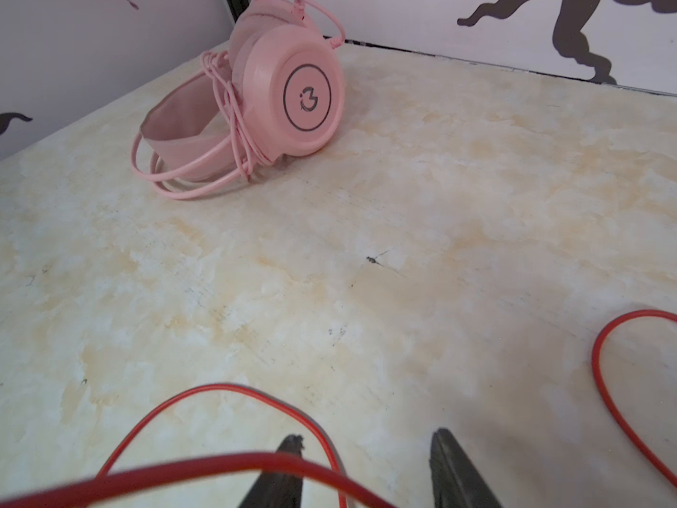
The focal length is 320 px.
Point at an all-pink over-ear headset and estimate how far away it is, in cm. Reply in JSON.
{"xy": [271, 83], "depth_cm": 25.8}
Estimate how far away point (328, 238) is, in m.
0.26
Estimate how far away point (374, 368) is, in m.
0.19
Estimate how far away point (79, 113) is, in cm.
52.8
